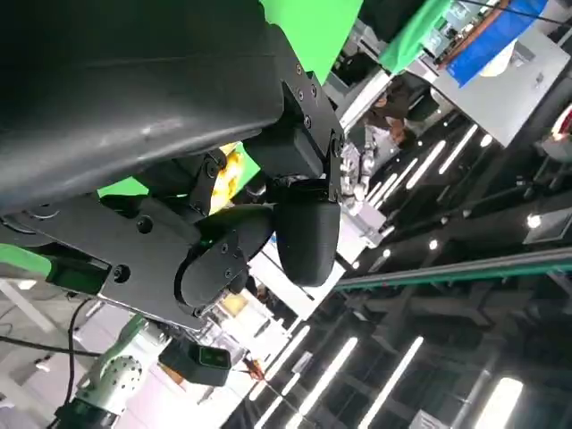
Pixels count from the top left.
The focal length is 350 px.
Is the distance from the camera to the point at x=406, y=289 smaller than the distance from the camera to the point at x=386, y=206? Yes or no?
yes
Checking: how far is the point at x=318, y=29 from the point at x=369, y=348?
4.36 meters
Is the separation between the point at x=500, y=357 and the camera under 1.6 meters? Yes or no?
no
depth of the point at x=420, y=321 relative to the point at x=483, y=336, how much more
0.80 meters
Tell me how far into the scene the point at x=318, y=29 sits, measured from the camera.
0.48 meters
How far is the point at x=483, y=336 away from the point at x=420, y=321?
0.85 meters
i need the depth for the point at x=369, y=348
4.30 meters
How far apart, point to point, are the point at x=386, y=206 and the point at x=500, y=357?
3.42 meters
